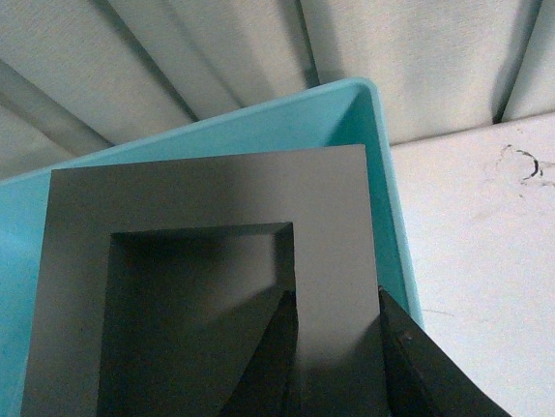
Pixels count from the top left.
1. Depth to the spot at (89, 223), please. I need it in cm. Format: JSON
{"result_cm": 10.4}
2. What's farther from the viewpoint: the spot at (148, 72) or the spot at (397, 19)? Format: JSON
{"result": "spot at (148, 72)"}
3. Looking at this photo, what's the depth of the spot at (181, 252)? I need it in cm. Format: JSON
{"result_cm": 11.2}
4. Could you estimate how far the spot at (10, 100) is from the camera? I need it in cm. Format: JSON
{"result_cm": 25.8}
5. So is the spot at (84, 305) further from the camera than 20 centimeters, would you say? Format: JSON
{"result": false}
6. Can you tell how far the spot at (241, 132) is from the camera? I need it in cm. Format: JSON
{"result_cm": 22.4}
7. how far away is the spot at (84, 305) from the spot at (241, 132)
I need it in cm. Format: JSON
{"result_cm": 14.5}
